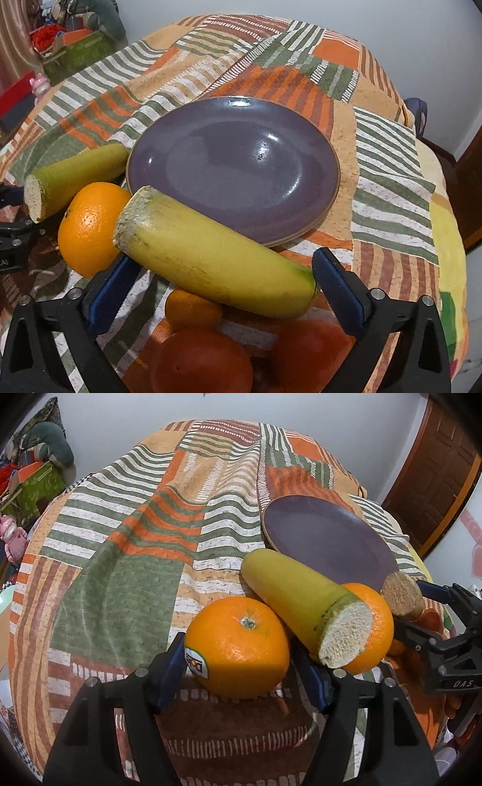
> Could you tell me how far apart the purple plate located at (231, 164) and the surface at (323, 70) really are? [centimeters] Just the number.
29.2
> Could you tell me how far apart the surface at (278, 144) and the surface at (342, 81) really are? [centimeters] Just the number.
26.4
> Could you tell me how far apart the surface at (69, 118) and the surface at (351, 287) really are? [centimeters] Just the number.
34.3
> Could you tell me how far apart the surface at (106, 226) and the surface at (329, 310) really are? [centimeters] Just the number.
15.1
